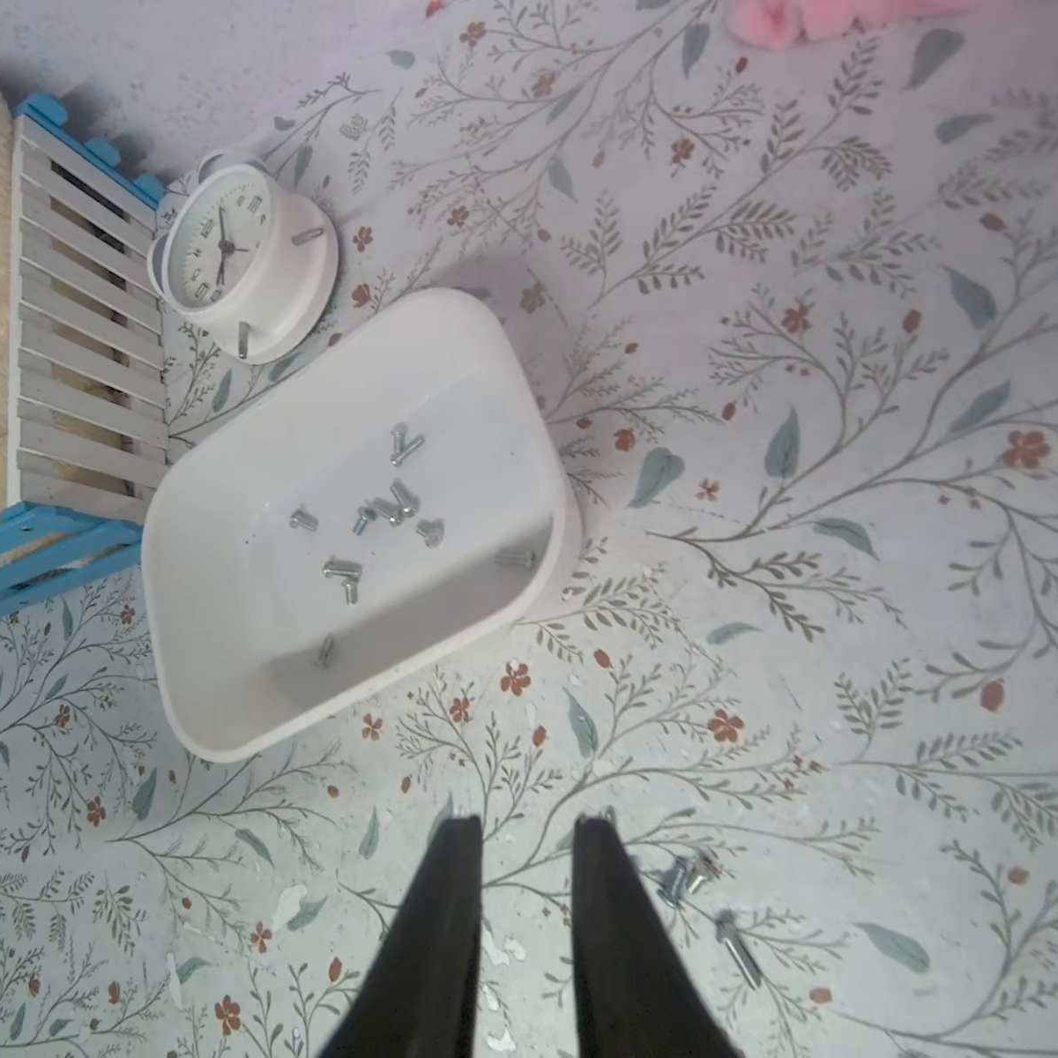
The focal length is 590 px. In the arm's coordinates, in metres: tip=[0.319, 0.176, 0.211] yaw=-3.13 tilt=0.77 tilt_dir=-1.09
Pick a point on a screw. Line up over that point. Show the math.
Screw: pixel (727, 920)
Spot straight below the gripper: (700, 726)
Offset right in the picture ≈ 0.007 m
Offset up in the picture ≈ -0.075 m
Picture right, in the arm's axes = (cos(yaw), sin(yaw)) = (cos(-3.13), sin(-3.13)) = (-1.000, -0.012)
Picture up, in the arm's axes = (-sin(yaw), cos(yaw)) = (0.012, -1.000)
Move = offset right · picture right + offset up · picture up = 0.007 · (-1.000, -0.012) + (-0.075) · (0.012, -1.000) = (-0.008, 0.075) m
Goal = tip + move = (0.319, 0.176) + (-0.008, 0.075) = (0.311, 0.251) m
Distance to move = √((-0.008)² + 0.075²) = 0.075 m
Lined up before moving (within 0.02 m)? 0.075 ≥ 0.02, so no
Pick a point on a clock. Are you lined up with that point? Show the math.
Clock: pixel (245, 251)
Spot straight below the gripper: (700, 726)
Offset right in the picture ≈ -0.263 m
Offset up in the picture ≈ 0.262 m
Picture right, in the arm's axes = (cos(yaw), sin(yaw)) = (cos(-3.13), sin(-3.13)) = (-1.000, -0.012)
Picture up, in the arm's axes = (-sin(yaw), cos(yaw)) = (0.012, -1.000)
Move = offset right · picture right + offset up · picture up = -0.263 · (-1.000, -0.012) + 0.262 · (0.012, -1.000) = (0.266, -0.259) m
Goal = tip + move = (0.319, 0.176) + (0.266, -0.259) = (0.585, -0.083) m
Distance to move = √(0.266² + (-0.259)²) = 0.371 m
Lined up (within 0.02 m)? 0.371 ≥ 0.02, so no
